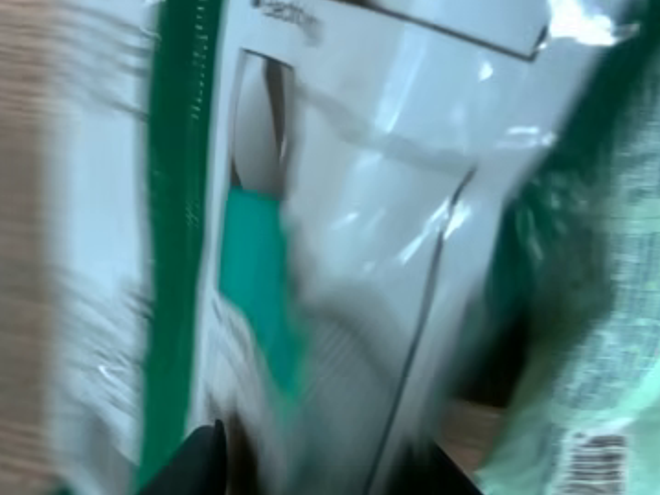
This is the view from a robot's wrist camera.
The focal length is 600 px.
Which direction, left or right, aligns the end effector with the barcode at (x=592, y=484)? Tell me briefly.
Compared with the jaws, the barcode at (x=592, y=484) is off to the right.

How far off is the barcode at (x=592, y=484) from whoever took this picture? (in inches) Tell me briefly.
The distance between the lens and the barcode at (x=592, y=484) is 5.1 inches.

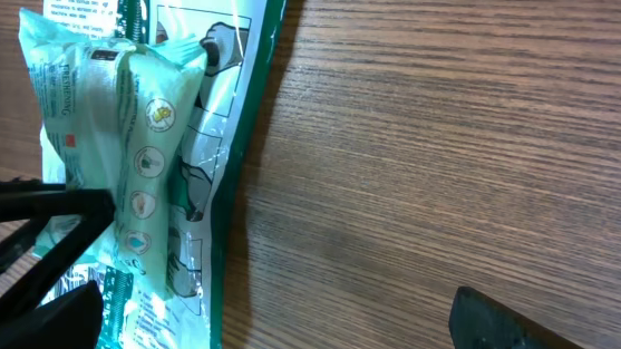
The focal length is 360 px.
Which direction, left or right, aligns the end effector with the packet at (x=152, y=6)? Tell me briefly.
Compared with the jaws, the packet at (x=152, y=6) is off to the left.

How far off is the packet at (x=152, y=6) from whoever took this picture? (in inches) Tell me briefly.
The distance between the lens and the packet at (x=152, y=6) is 6.1 inches.

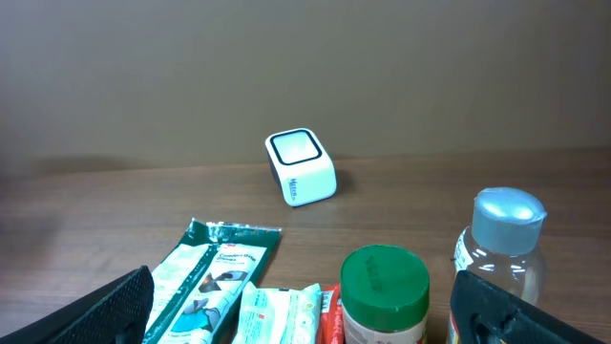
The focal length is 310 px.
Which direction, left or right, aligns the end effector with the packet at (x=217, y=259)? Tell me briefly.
Compared with the jaws, the packet at (x=217, y=259) is off to the left.

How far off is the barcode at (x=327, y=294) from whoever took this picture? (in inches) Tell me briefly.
The distance between the lens and the barcode at (x=327, y=294) is 12.1 inches.

